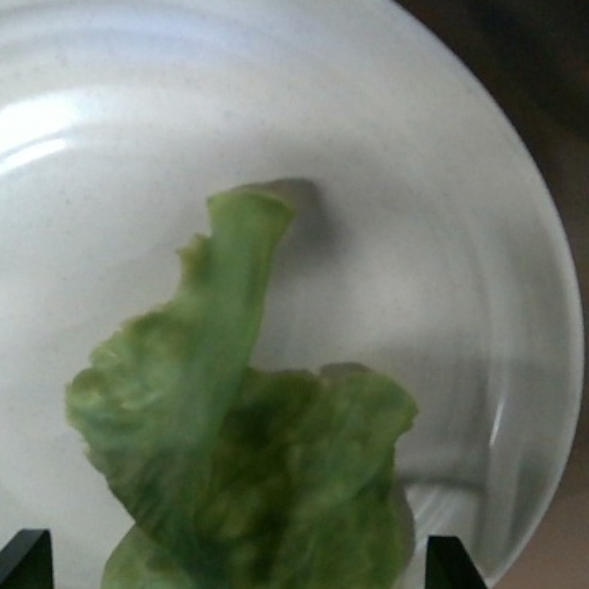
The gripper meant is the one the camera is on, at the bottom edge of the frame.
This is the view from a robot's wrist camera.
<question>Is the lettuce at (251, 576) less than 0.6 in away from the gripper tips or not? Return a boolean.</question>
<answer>False</answer>
